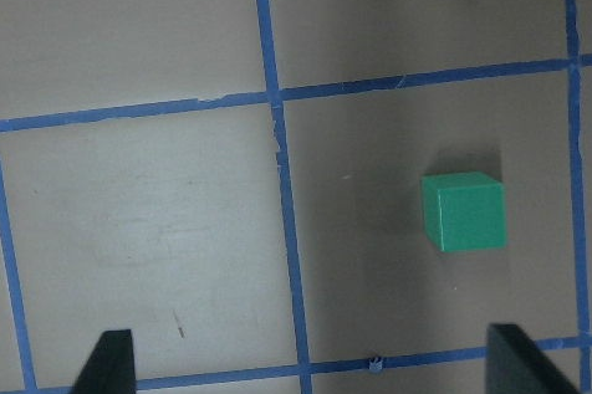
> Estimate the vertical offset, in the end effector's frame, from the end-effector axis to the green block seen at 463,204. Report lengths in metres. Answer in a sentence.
The gripper's vertical error to the green block seen at 463,204, expressed in its own frame, is 0.025 metres down.
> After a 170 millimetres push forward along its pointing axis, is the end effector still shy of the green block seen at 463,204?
yes
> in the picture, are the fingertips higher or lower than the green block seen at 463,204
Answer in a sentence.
In the picture, the fingertips appear lower than the green block seen at 463,204.
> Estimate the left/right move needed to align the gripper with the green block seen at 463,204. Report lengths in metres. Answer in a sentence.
The horizontal offset in the image from the tool tip to the green block seen at 463,204 is 0.134 metres to the right.
